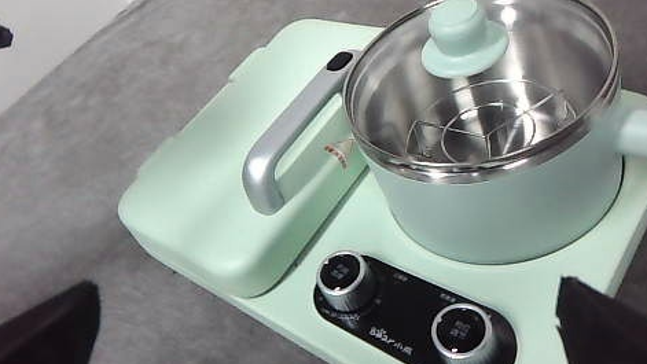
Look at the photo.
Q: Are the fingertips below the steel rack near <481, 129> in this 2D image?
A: Yes.
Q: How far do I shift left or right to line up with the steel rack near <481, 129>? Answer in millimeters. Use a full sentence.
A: Lining my fingers up with the steel rack near <481, 129> takes a sideways move of 93 mm right.
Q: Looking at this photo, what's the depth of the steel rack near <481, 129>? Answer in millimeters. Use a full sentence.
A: In camera coordinates, the steel rack near <481, 129> has a depth of 373 mm.
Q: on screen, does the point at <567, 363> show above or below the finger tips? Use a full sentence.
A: The point at <567, 363> appears below the finger tips in the camera image.
